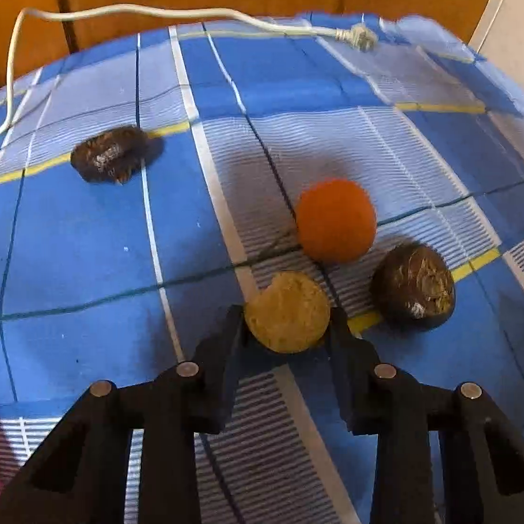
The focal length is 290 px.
A point further along the ray from the tan round fruit at 288,312 past the dark brown round fruit at 413,287 lies on which side of the dark brown round fruit at 413,287, right or left?

right

To slide the dark brown round fruit at 413,287 horizontally in the image until it touches the tan round fruit at 288,312, which way does the dark brown round fruit at 413,287 move, left or right?

left

If a grayscale depth render shows close things white and distant things black, which would be blacker, the plug at 361,36 or the dark brown round fruit at 413,287?

the plug

If the screen darkens row by row starting at the top, which of the plug at 361,36 or the tan round fruit at 288,312 goes dark first?

the plug

If the arm reached for the image centre instead of the plug at 361,36, which way would it be off from the plug at 361,36, left or right?

left

